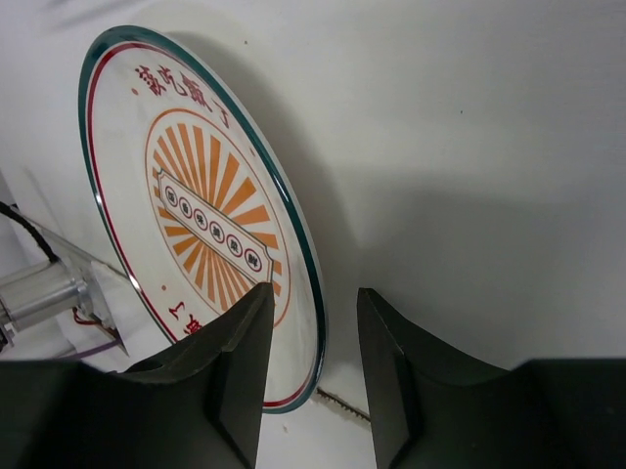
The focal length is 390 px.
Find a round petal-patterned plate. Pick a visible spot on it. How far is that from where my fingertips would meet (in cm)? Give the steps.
Where the fingertips would meet: at (312, 295), depth ~ 14.9 cm
Round petal-patterned plate: at (201, 212), depth ~ 20.3 cm
Ahead = object depth - fingertip depth = 20.3 - 14.9 = 5.4 cm
Right of the fingertips ~ -6.0 cm
Down from the fingertips ~ -3.6 cm
Straight-line distance = sqrt(ahead**2 + right**2 + down**2) = sqrt(5.4**2 + (-6.0)**2 + (-3.6)**2) = 8.8 cm
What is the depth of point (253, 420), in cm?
10.5
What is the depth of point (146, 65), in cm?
16.3
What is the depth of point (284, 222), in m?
0.156
